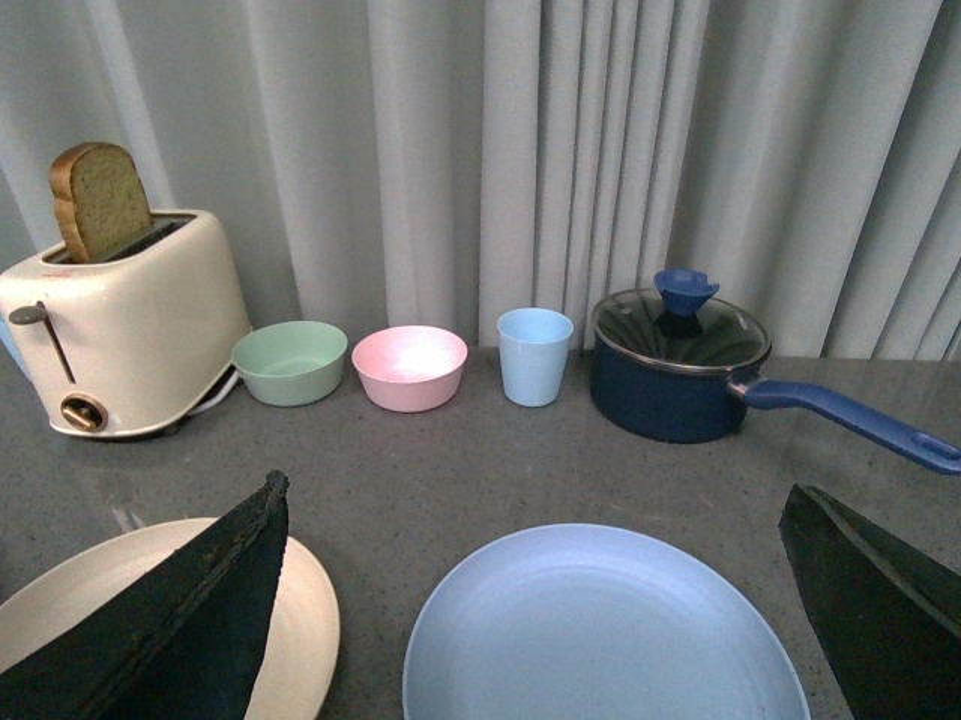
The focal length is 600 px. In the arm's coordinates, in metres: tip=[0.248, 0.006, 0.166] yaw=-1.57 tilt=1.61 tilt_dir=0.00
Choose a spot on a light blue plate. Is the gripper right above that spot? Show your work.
Light blue plate: at (565, 621)
Going straight down, the gripper lands: below the picture
Offset right in the picture ≈ 0.040 m
Offset up in the picture ≈ 0.187 m
Picture right, in the arm's axes = (cos(yaw), sin(yaw)) = (cos(-1.57), sin(-1.57)) = (0.001, -1.000)
Picture up, in the arm's axes = (-sin(yaw), cos(yaw)) = (1.000, 0.001)
Move = offset right × picture right + offset up × picture up = 0.040 × (0.001, -1.000) + 0.187 × (1.000, 0.001) = (0.187, -0.040) m
Goal = tip + move = (0.248, 0.006) + (0.187, -0.040) = (0.435, -0.034) m
Length of the move = √(0.187² + (-0.040)²) = 0.191 m
Lined up (within 0.02 m)? 0.191 ≥ 0.02, so no
